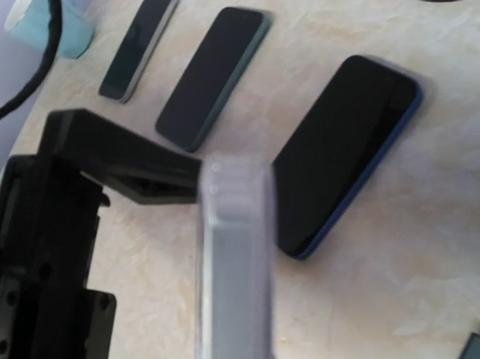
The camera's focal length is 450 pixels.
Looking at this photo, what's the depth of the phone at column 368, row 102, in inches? About 12 inches.
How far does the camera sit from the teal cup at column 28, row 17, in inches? About 21 inches.
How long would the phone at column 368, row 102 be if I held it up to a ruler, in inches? About 5 inches.
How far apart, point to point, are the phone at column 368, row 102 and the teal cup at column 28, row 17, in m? About 0.47 metres.
